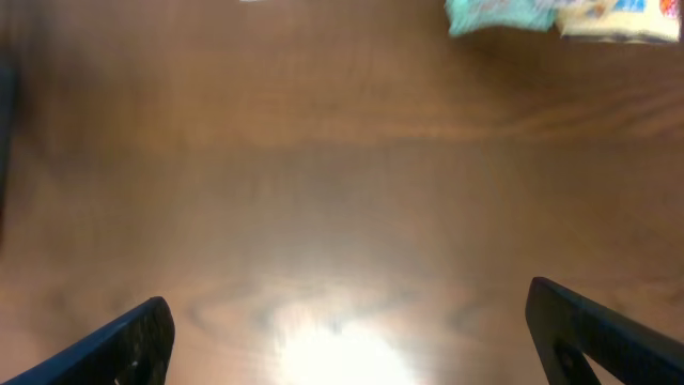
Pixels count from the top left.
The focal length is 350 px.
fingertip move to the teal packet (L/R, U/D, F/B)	19.7 centimeters right / 8.9 centimeters up / 35.7 centimeters forward
